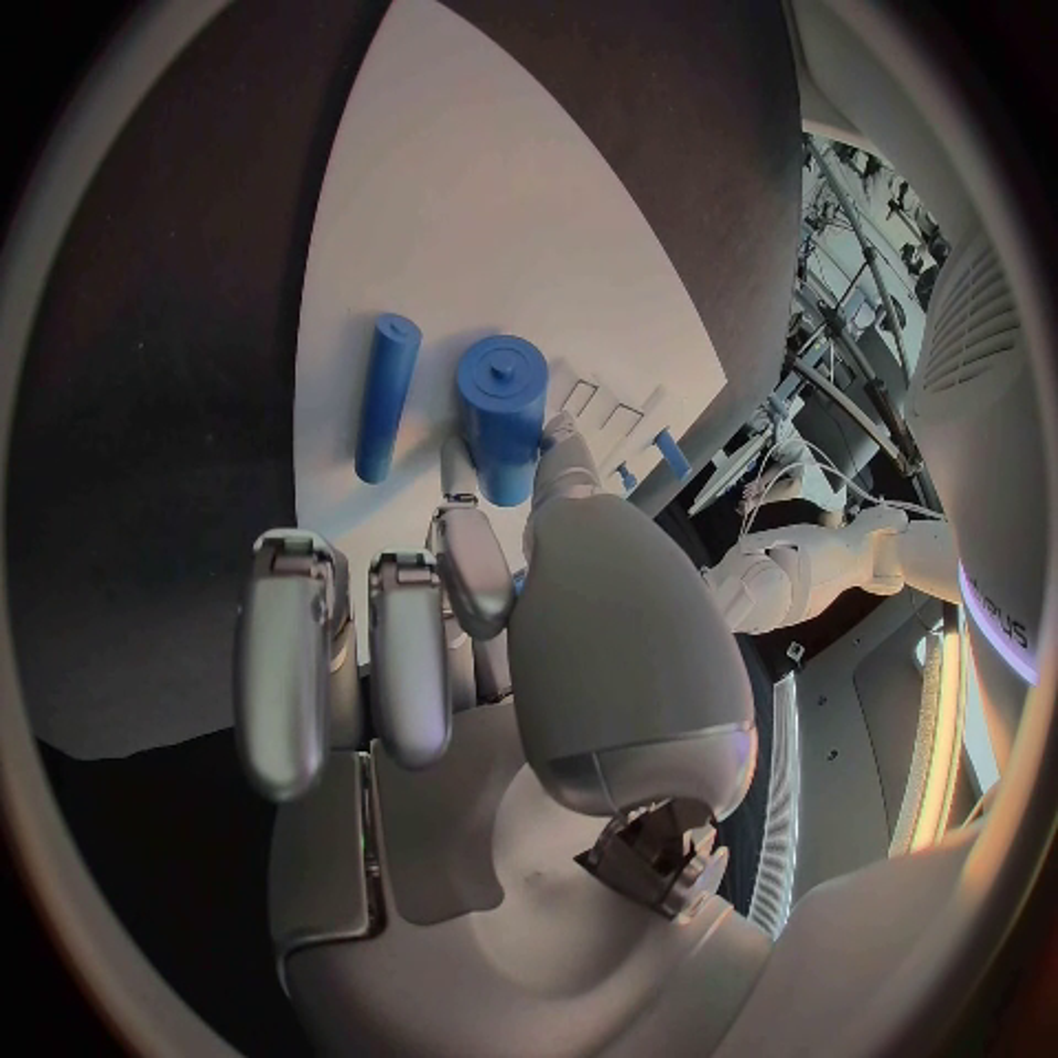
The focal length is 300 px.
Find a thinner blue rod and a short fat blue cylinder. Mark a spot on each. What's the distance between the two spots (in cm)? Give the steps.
Thinner blue rod: pixel (386, 397), depth: about 8.2 cm
Short fat blue cylinder: pixel (505, 413), depth: about 9.3 cm
Offset across the image: about 3.6 cm
Depth offset = 9.3 - 8.2 = 1.1 cm
Distance = sqrt(offset across the image^2 + depth offset^2) = sqrt(3.6^2 + 1.1^2) = 3.8 cm
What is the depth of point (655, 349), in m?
0.168
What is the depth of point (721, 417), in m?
0.398
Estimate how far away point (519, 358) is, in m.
0.097
